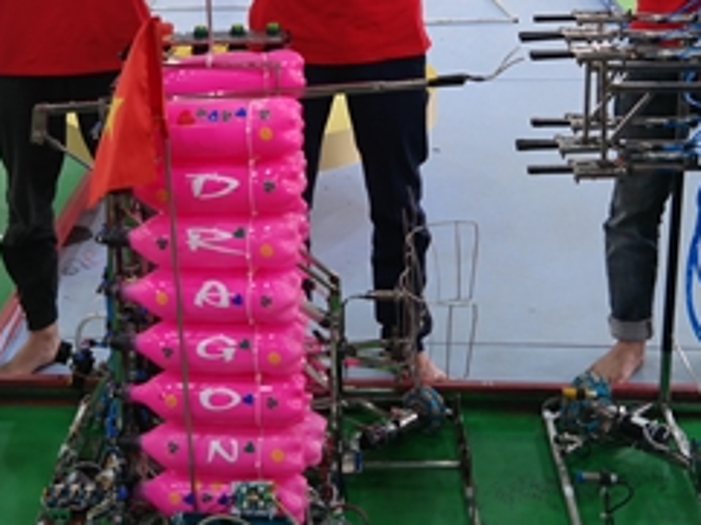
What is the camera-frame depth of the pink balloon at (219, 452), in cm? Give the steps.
Edge pixels: (139, 446), (321, 454)
Physical size across the line of sight ~ 31.0 cm
Apparent size = sqrt((321 - 139)**2 + (454 - 446)**2) = 182 px
Focal length ~ 1300 px
Depth = focal length * physical size / apparent size = 1300 * 31.0 / 182 = 221.4 cm
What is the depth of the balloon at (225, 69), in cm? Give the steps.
Edge pixels: (163, 72), (304, 72)
Physical size across the line of sight ~ 22.1 cm
Apparent size = 304 - 163 = 141 px
Depth = focal length * physical size / apparent size = 1300 * 22.1 / 141 = 203.8 cm
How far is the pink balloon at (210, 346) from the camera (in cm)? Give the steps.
Edge pixels: (135, 349), (306, 351)
Physical size across the line of sight ~ 28.5 cm
Apparent size = sqrt((306 - 135)**2 + (351 - 349)**2) = 171 px
Depth = focal length * physical size / apparent size = 1300 * 28.5 / 171 = 216.7 cm
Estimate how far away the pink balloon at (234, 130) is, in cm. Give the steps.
Edge pixels: (165, 130), (303, 127)
Physical size across the line of sight ~ 21.9 cm
Apparent size = sqrt((303 - 165)**2 + (130 - 127)**2) = 138 px
Depth = focal length * physical size / apparent size = 1300 * 21.9 / 138 = 206.3 cm
